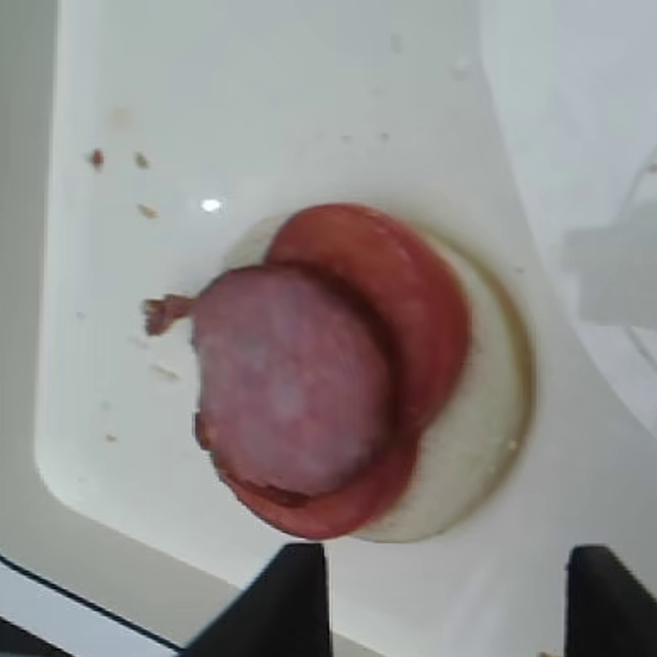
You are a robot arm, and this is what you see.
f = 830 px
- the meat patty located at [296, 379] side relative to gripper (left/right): Left
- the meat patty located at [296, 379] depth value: 0.19m
